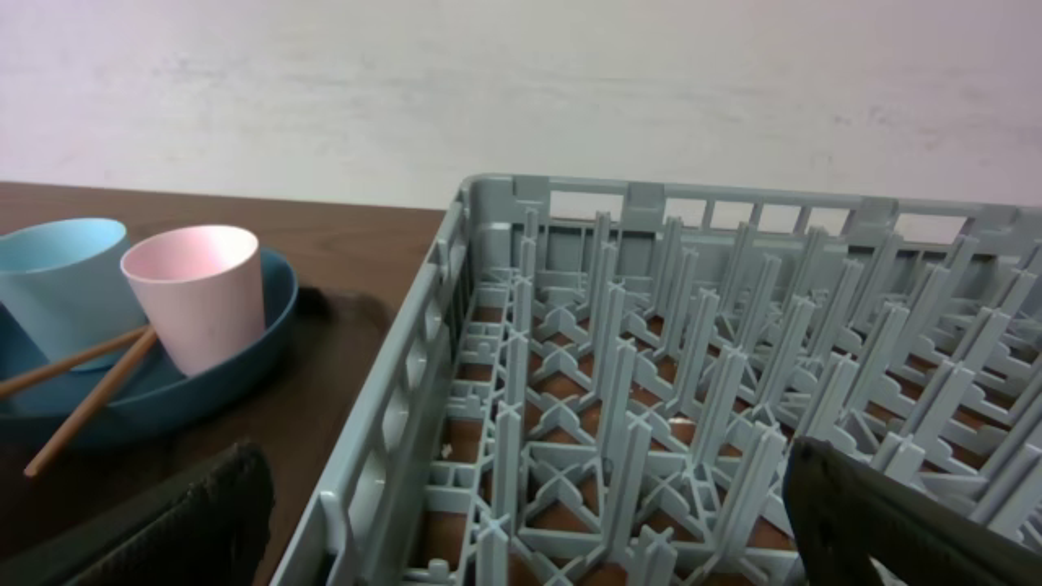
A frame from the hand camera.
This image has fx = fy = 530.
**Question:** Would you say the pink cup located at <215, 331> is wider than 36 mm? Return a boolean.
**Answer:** True

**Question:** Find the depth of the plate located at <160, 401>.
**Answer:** 279 mm from the camera.

